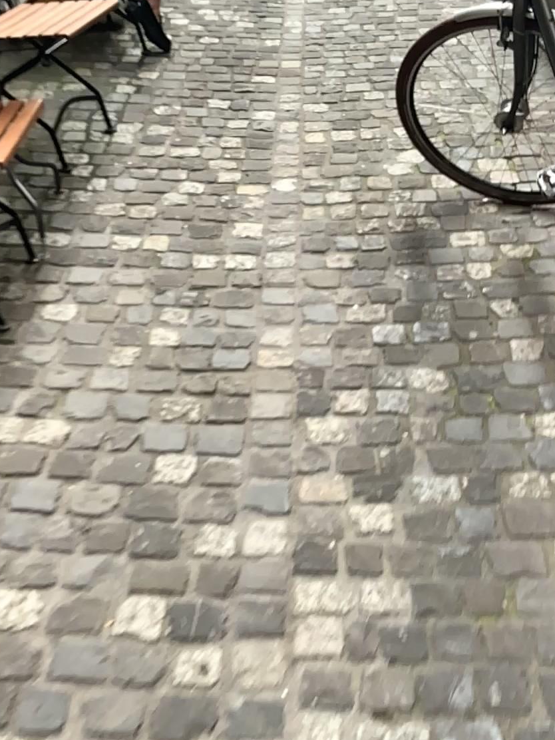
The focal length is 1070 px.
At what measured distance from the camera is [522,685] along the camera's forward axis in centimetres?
176

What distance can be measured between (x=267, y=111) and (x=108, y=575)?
2.54 meters

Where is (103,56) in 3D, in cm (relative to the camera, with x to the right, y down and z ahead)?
(-76, -136, 462)

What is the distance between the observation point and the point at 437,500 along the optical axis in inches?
85.3

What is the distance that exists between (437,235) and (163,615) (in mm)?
1637

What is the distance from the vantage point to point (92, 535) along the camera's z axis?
209 cm

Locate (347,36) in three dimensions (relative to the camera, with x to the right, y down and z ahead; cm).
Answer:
(33, -155, 494)

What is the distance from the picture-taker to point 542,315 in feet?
8.97

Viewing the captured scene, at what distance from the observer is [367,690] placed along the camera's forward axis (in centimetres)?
177

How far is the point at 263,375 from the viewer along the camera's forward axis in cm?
257

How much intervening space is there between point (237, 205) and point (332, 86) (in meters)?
1.22

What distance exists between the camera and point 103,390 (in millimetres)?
2511

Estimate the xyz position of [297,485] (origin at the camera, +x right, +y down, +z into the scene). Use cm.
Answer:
(4, 24, 222)

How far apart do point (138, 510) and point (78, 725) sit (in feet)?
1.73

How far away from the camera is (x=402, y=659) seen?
182cm

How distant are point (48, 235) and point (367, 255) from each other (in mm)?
948

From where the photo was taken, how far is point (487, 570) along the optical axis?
6.55ft
